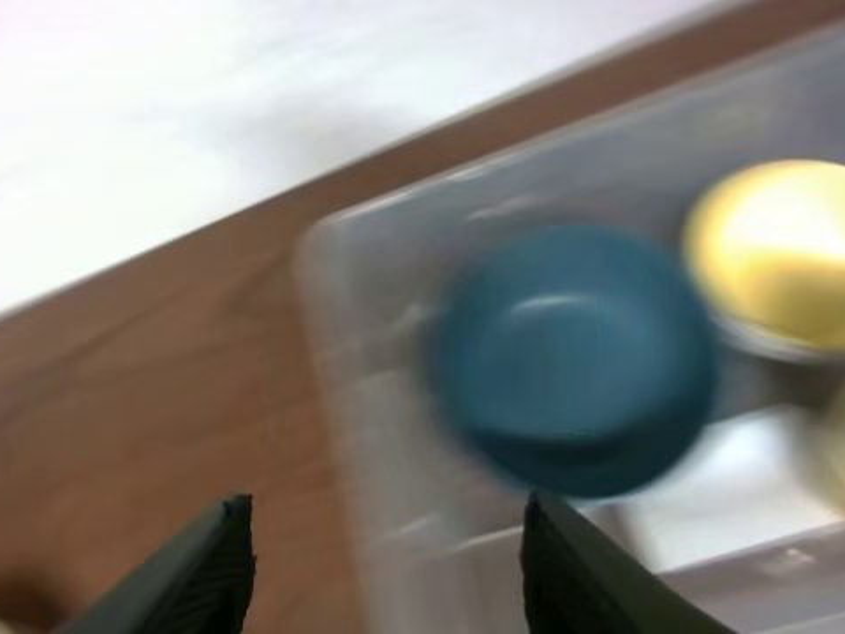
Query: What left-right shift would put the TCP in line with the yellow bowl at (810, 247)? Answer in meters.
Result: right: 0.273 m
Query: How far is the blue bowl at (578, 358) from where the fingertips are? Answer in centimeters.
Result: 29.2 cm
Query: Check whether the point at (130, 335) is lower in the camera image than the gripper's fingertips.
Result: no
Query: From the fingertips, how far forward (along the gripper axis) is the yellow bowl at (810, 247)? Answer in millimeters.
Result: 267 mm
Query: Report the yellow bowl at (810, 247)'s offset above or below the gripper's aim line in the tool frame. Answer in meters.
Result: down: 0.044 m
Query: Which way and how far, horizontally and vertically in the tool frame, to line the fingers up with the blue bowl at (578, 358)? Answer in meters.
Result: right: 0.128 m and down: 0.108 m
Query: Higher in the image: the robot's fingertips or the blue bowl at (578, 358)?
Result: the blue bowl at (578, 358)
